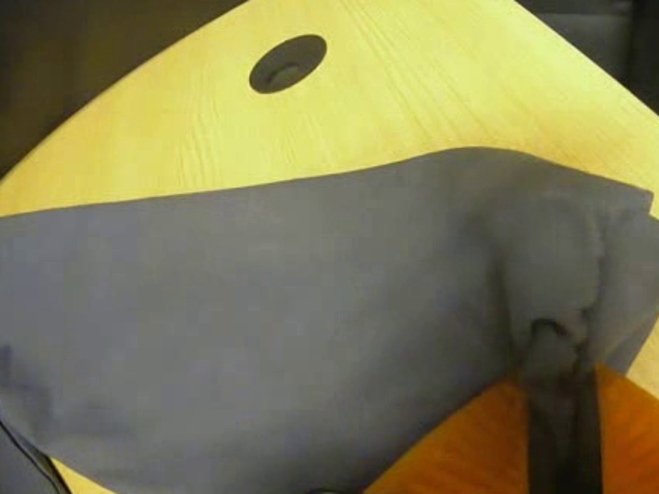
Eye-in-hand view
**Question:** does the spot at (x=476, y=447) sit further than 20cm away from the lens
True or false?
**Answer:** False

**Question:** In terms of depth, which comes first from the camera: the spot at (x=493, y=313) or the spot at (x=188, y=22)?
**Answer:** The spot at (x=493, y=313)

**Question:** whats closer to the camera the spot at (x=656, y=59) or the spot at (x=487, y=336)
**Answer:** The spot at (x=487, y=336)

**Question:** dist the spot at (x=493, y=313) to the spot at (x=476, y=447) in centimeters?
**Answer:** 6.5cm

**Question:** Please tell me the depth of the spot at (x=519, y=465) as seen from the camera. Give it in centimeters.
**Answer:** 9.3cm

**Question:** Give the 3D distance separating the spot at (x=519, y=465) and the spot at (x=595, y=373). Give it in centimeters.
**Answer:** 4.9cm

